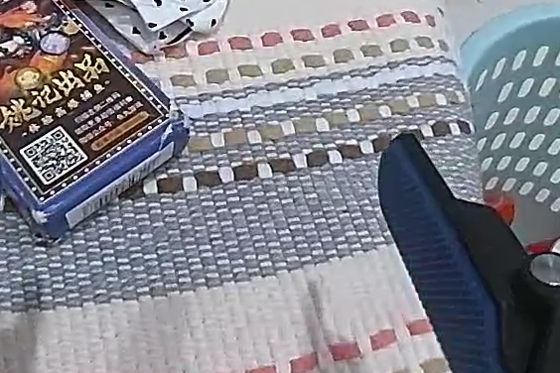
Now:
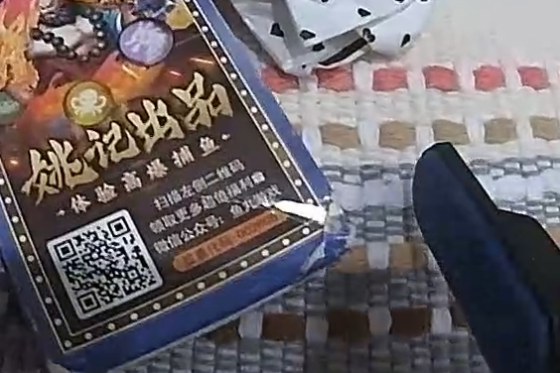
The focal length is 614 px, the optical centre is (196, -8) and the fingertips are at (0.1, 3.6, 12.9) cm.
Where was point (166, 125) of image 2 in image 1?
[74, 82]
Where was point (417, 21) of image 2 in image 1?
[219, 11]
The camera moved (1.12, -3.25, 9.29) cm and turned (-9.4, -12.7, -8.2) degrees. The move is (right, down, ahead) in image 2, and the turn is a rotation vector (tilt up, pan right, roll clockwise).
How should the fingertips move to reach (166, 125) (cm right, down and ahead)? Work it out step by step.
Match in image 1: (74, 82)
Lens distortion: small
With the camera's turn undone = (74, 82) rotated by (9.4, 12.7, 8.2) degrees = (208, -28)
Disparity in y = -28 - 125 = -153 px
Pixels from centre = -28 - (-8) = -20 px
Depth = (focal length * move down - pixels from centre * move ahead) / disparity = (614 * (-3.25) - (-20) * 9.29) / (-153) = (-1995.5 - (-185.8)) / (-153) = -1809.7 / (-153) = 11.8 cm
Right of the camera = (x - centre x) * depth / focal length = (166 - 196) * 11.8 / 614 = -0.6 cm
Down from the camera = (y - centre y) * depth / focal length = (125 - (-8)) * 11.8 / 614 = 2.6 cm
Offset = (right, down, depth) - fingertips = (-0.6, 2.6, 11.8) - (0.1, 3.6, 12.9) = (-0.7, -1.0, -1.1) cm
Between the fingers? maybe
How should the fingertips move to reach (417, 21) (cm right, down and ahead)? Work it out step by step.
Match in image 1: (219, 11)
Lens distortion: small
With the camera's turn undone = (219, 11) rotated by (9.4, 12.7, 8.2) degrees = (364, -78)
Disparity in y = -78 - 21 = -99 px
Pixels from centre = -78 - (-8) = -70 px
Depth = (focal length * move down - pixels from centre * move ahead) / disparity = (614 * (-3.25) - (-70) * 9.29) / (-99) = (-1995.5 - (-650.3)) / (-99) = -1345.2 / (-99) = 13.6 cm
Right of the camera ~ 5.1 cm
Down from the camera ~ 0.7 cm
Offset = (right, down, depth) - fingertips = (5.1, 0.7, 13.6) - (0.1, 3.6, 12.9) = (5.0, -2.9, 0.7) cm
Between the fingers? no
